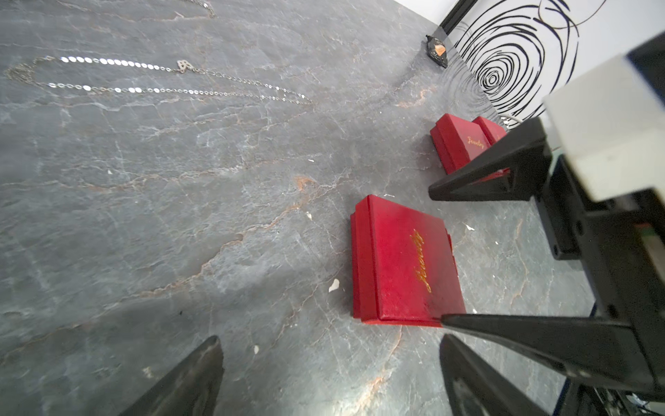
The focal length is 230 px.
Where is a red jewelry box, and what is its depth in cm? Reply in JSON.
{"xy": [407, 289], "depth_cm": 15.7}
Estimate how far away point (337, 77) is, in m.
0.29
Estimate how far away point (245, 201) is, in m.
0.17
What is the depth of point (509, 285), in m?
0.29
